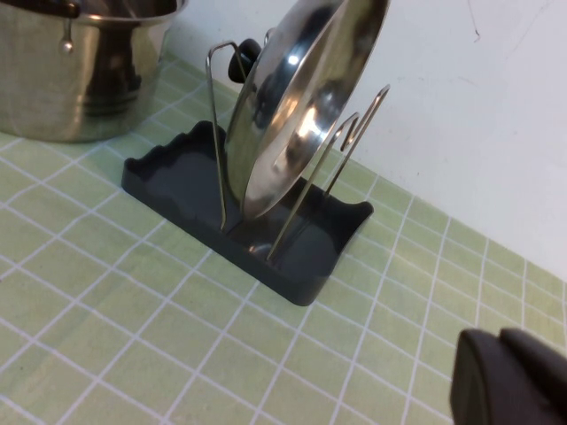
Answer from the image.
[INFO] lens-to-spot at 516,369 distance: 9.6 centimetres
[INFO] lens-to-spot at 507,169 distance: 60.2 centimetres
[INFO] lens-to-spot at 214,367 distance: 37.6 centimetres
